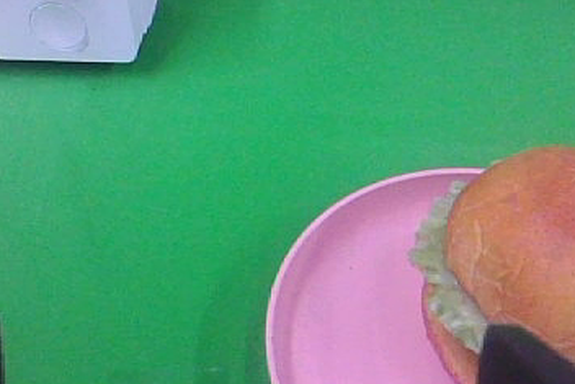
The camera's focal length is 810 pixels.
If only the right half of the picture were kept, would the burger be cropped out? -> no
If the gripper moved sideways into the burger, which side of the gripper, left or right, would trail behind the contact, as the camera sees it? -> left
